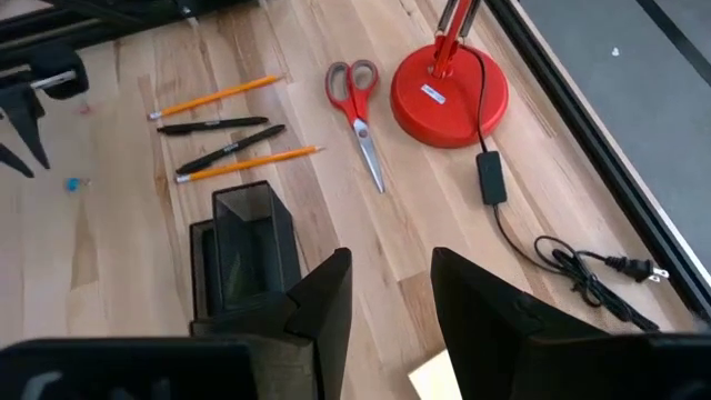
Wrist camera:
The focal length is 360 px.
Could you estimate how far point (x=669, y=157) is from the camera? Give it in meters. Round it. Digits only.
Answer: 1.41
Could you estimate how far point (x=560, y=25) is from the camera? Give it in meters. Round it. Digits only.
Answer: 1.65
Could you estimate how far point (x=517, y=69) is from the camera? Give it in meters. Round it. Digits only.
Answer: 0.49
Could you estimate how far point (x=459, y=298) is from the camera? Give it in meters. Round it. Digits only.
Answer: 0.08
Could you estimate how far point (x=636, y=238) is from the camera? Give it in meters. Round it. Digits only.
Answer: 0.40
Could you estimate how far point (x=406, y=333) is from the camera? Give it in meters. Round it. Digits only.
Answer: 0.38
